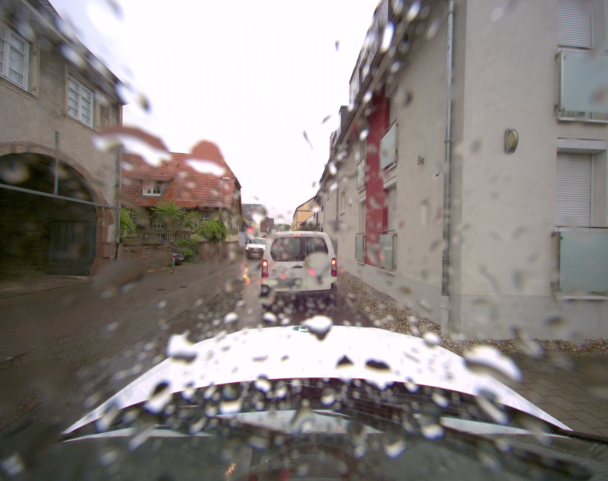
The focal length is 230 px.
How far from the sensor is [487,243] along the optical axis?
3.72 metres

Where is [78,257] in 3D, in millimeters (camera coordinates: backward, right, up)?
(-8195, -8267, -649)

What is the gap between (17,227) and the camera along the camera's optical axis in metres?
8.11

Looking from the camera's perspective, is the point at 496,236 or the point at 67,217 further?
the point at 67,217

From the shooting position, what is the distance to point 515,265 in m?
3.75

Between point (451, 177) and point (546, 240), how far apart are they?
6.05 ft

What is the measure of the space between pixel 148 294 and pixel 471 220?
7753 mm

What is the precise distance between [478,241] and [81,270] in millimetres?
11837

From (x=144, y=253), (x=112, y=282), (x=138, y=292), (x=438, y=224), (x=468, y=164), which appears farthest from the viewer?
(x=144, y=253)

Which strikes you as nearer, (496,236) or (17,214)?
(496,236)

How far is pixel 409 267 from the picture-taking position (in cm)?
526

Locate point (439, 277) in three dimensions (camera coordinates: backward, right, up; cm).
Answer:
(-408, 235, -68)

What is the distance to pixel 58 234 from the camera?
26.6ft

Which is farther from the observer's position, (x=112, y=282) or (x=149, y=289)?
(x=112, y=282)

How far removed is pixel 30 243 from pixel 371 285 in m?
12.2

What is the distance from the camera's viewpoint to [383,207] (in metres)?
6.93

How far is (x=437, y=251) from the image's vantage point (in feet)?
14.0

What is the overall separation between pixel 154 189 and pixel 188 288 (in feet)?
51.3

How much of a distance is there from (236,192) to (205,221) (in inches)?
243

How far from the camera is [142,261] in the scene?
1017cm

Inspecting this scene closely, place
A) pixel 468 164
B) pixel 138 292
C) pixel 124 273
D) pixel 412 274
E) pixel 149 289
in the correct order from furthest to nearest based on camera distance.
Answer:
pixel 124 273
pixel 149 289
pixel 138 292
pixel 412 274
pixel 468 164

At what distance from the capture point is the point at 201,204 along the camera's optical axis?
1875 centimetres

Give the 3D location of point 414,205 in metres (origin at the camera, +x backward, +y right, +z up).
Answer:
(-5.10, 2.37, 0.73)
